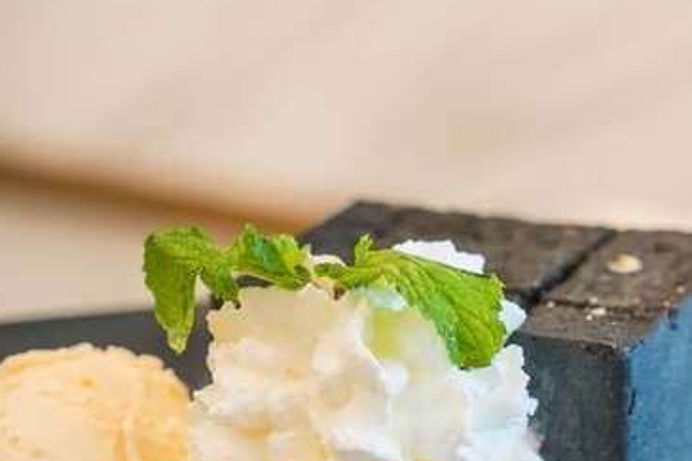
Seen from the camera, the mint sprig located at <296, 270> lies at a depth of forty-four centimetres.
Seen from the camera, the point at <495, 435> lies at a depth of forty-five centimetres.
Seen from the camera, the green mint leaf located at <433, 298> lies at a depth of forty-two centimetres.
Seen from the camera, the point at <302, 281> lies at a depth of forty-four centimetres.
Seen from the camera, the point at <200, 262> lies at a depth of forty-five centimetres.
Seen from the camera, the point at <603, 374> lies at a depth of forty-six centimetres.
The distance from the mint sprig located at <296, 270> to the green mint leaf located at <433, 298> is three centimetres.
